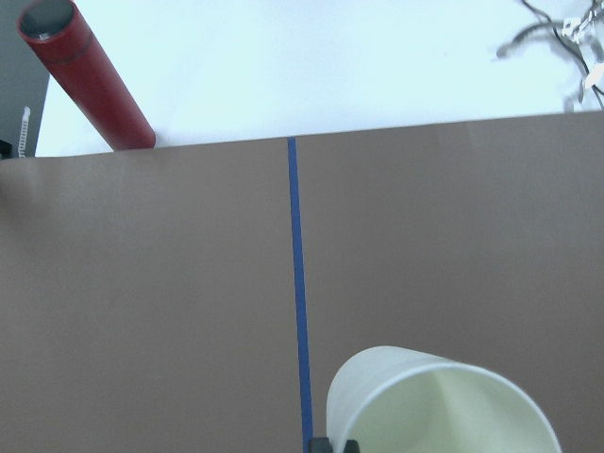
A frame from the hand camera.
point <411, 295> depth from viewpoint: 48.1 cm.
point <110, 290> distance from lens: 49.0 cm.
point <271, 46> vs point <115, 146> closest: Point <115, 146>.
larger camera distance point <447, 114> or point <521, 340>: Point <447, 114>.
